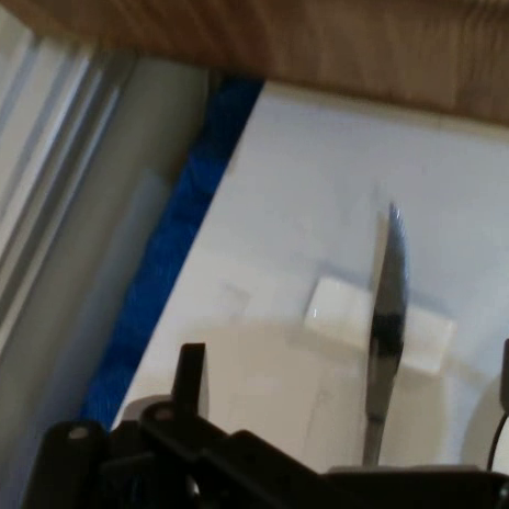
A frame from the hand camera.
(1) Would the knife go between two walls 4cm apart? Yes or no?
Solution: yes
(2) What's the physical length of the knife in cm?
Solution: 13.6cm
